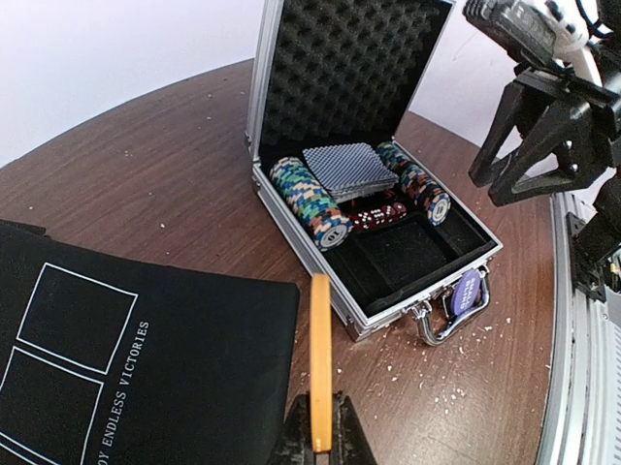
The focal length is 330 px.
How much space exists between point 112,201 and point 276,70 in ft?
0.72

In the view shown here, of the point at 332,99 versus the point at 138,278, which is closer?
the point at 138,278

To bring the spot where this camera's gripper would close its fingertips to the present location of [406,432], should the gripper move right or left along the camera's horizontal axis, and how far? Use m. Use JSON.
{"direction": "right", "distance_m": 0.064}

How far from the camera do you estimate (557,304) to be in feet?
1.09

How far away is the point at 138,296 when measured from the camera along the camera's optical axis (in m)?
0.23

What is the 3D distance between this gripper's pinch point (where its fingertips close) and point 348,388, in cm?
14.8

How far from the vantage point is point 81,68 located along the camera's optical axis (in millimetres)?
348

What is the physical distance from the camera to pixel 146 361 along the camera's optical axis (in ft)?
0.65

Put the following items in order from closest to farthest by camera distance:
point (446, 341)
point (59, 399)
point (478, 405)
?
point (59, 399) < point (478, 405) < point (446, 341)

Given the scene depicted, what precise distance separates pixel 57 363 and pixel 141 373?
2.79 inches

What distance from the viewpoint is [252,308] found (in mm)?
241

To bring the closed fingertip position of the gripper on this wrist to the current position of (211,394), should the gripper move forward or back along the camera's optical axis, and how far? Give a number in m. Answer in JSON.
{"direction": "forward", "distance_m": 0.102}

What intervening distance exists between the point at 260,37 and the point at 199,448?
317 mm

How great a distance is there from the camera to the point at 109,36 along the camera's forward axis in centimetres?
35.8

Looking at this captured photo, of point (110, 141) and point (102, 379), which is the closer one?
point (102, 379)

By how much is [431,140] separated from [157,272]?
1.575 feet

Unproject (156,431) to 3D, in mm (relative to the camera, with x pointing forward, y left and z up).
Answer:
(171, 106, -124)

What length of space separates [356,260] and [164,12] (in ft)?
1.69

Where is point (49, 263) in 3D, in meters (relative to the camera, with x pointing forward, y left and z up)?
(0.217, 0.235, -0.019)

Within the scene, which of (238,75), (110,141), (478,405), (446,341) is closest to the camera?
(478,405)

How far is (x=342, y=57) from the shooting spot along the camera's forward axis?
0.29 metres

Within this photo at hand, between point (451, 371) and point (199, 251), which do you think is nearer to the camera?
point (451, 371)

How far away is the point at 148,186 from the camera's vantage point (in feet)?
1.08

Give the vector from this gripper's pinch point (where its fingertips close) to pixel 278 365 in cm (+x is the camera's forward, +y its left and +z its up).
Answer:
(12.4, 3.0, -3.5)

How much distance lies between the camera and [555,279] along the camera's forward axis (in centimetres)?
36.2

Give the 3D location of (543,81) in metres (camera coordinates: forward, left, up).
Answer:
(0.165, -0.150, 0.108)

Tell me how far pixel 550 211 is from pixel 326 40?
0.47m
